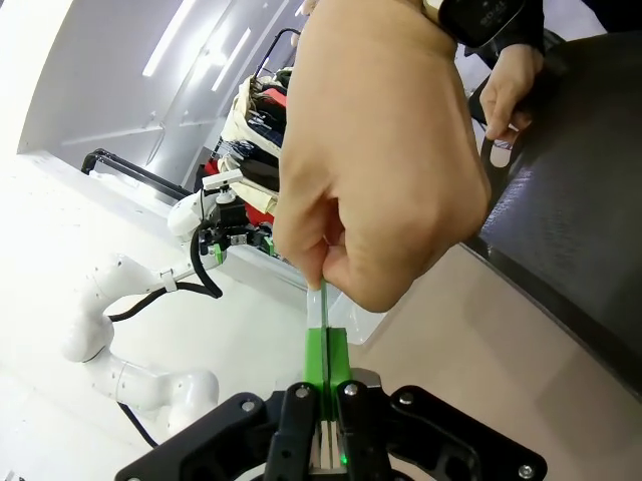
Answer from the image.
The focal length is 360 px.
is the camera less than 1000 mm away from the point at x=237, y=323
Nope
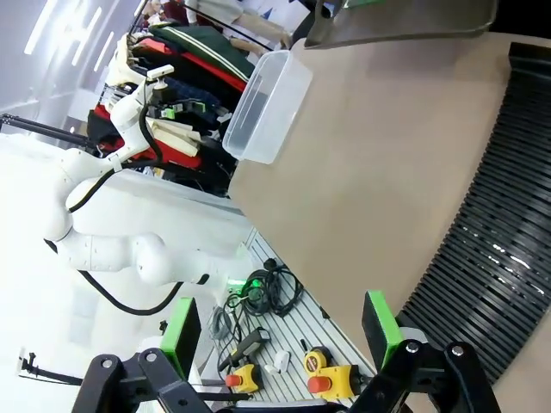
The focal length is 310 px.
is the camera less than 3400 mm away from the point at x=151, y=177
Yep
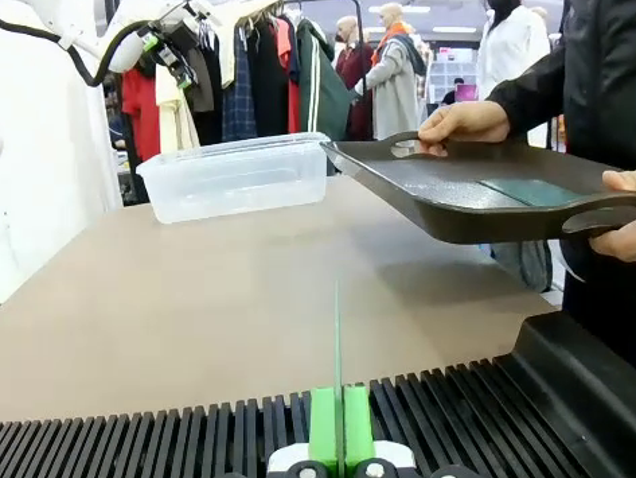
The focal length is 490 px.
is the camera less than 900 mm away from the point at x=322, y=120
Nope
